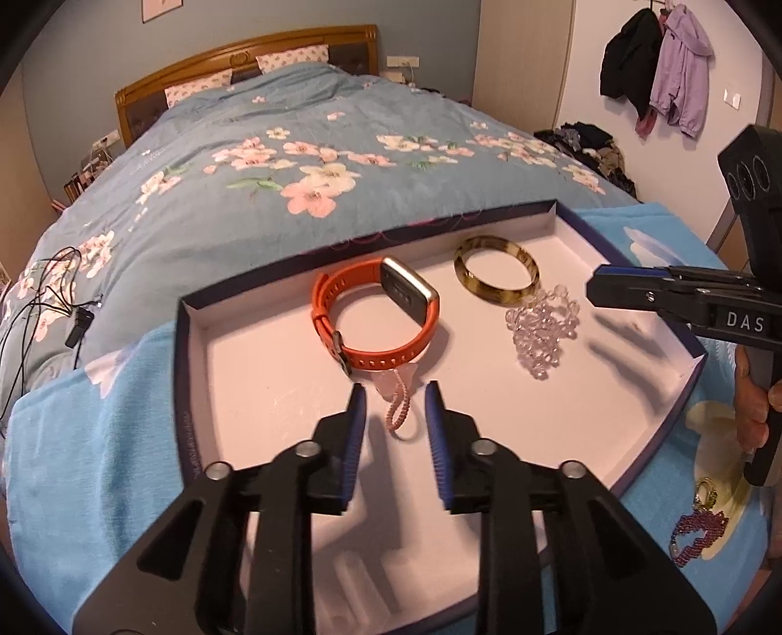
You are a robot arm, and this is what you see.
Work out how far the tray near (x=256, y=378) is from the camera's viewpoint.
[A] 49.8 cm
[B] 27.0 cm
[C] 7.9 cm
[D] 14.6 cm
D

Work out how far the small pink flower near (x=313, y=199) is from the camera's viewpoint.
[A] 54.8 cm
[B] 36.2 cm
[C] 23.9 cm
B

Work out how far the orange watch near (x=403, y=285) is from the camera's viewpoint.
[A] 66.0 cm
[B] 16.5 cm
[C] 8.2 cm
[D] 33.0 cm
B

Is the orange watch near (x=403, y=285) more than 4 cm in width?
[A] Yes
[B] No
A

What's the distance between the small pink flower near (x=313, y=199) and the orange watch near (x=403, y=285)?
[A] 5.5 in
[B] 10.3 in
B

